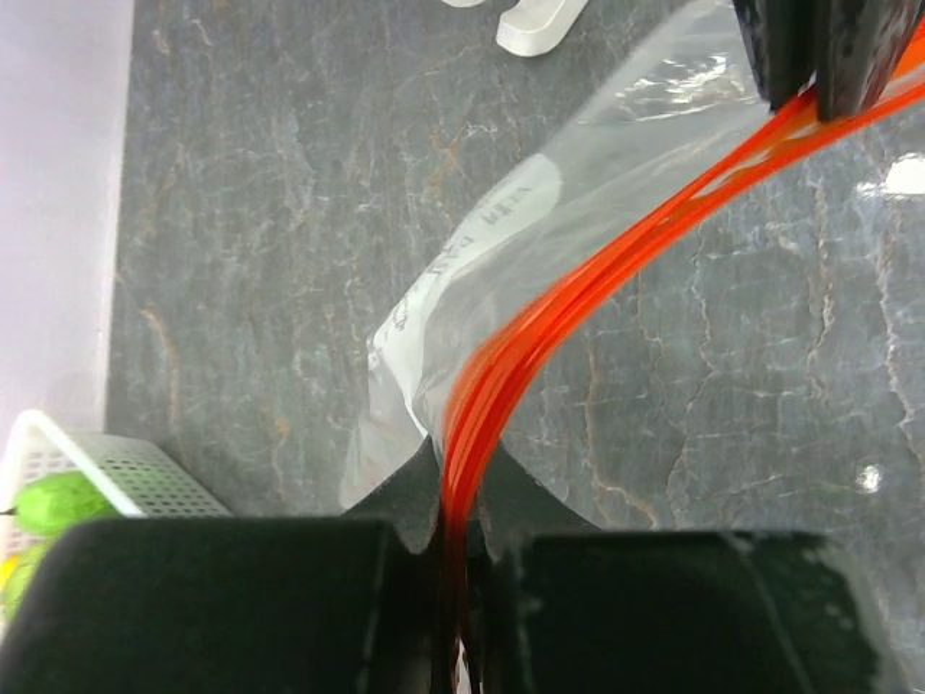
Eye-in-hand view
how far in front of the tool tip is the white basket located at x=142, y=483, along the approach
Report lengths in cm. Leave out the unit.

12.3

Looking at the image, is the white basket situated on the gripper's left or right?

left

